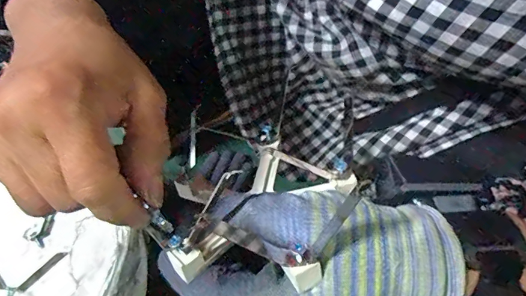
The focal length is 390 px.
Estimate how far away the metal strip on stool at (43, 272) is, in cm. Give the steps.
Edge pixels: (18, 291), (64, 252)
Physical size parallel to the image plane ≈ 5.3 cm
Size in pixels = sqrt((64 - 18)^2 + (291 - 252)^2) = 60 px
Distance from the camera = focal length * physical size / size in pixels = 390 * 5.3 / 60 = 34.5 cm
